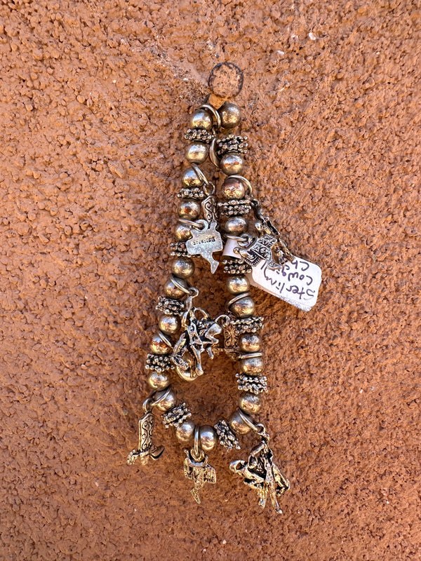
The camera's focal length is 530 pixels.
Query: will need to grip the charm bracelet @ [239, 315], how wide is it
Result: 0.039 m
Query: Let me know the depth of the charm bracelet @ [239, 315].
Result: 0.135 m
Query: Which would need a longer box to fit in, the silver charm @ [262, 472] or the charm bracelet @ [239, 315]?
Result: the charm bracelet
